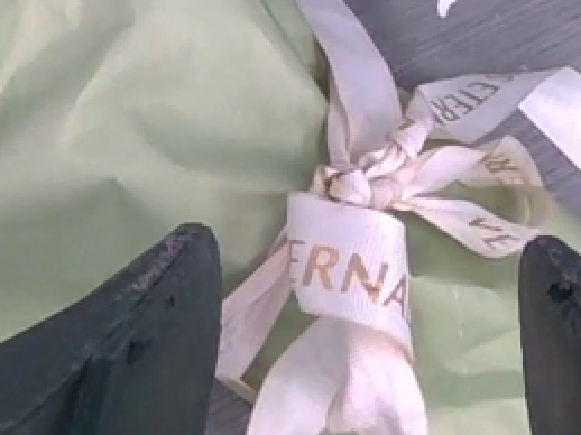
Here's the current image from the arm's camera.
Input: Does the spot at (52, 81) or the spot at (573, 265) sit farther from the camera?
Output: The spot at (52, 81)
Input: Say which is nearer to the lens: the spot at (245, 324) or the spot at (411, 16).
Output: The spot at (245, 324)
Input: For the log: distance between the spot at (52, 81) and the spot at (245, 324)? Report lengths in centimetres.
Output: 8 cm
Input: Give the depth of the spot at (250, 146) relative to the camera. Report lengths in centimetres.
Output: 24 cm
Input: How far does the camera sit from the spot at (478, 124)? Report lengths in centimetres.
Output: 29 cm
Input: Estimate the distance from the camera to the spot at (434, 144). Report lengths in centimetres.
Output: 25 cm
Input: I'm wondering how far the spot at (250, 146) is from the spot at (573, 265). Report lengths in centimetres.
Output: 13 cm
